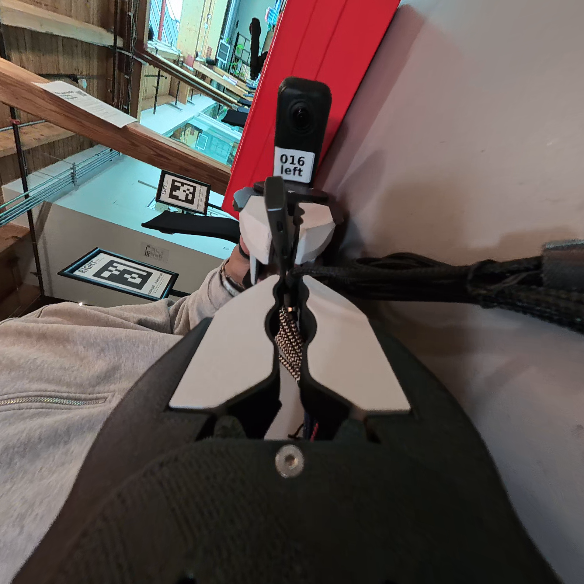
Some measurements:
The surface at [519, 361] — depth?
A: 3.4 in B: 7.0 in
A
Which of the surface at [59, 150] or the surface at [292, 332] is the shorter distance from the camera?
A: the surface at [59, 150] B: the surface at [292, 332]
B
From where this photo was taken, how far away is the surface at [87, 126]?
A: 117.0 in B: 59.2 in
B
